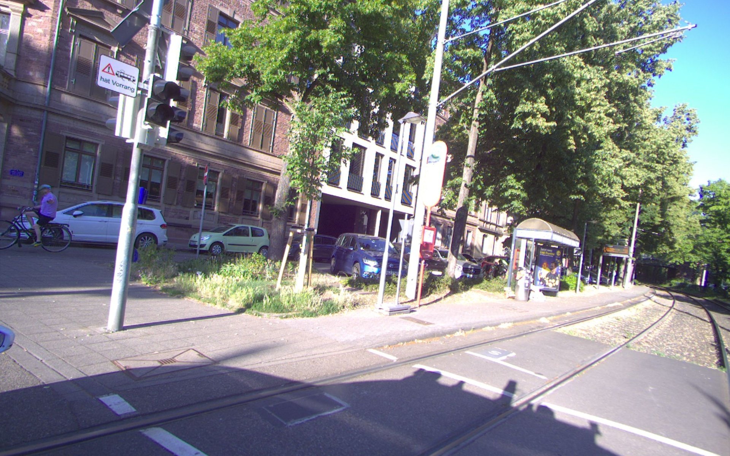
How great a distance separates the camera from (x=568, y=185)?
15.7 meters

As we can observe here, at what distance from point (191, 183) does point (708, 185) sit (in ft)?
166

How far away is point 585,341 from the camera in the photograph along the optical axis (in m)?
8.04

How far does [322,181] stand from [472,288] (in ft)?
29.4

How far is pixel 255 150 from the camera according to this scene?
21.1 m

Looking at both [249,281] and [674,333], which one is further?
[674,333]

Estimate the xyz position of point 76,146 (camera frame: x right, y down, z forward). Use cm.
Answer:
(-1187, -361, 1532)

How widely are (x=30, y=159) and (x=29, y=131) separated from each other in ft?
3.34

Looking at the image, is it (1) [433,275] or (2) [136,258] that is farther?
(1) [433,275]

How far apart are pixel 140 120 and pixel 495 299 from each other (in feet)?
37.5

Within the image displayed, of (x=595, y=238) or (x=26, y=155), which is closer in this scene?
(x=26, y=155)

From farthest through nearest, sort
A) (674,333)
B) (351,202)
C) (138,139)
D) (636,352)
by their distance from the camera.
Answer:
(351,202) > (674,333) > (636,352) > (138,139)

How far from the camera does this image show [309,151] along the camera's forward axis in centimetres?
803

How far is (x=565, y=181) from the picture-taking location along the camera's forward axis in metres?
15.6

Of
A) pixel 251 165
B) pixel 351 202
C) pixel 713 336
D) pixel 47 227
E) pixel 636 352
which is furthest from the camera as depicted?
pixel 351 202

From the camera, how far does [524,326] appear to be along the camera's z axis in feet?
28.9

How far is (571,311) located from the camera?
12.5 metres

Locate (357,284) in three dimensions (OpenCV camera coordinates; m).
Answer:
(-0.24, 1.21, 10.26)

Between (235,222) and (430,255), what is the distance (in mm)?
14444

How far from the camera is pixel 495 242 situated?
48.5 meters

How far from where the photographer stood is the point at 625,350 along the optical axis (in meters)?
7.67

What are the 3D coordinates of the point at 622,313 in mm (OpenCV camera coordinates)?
(11133, 3161, 16300)

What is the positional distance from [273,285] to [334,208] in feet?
82.7
